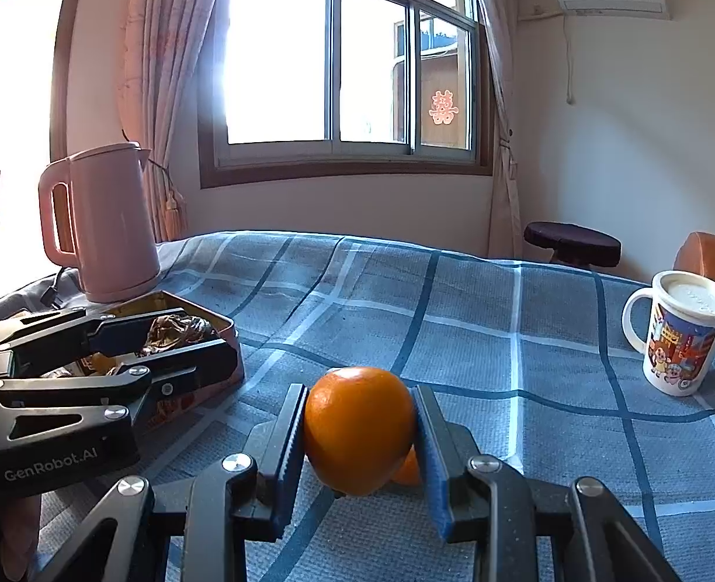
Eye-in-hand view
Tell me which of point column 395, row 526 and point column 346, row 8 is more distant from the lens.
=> point column 346, row 8
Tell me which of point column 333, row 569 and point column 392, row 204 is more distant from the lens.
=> point column 392, row 204
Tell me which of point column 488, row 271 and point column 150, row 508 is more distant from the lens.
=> point column 488, row 271
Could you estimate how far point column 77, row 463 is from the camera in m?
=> 0.071 m
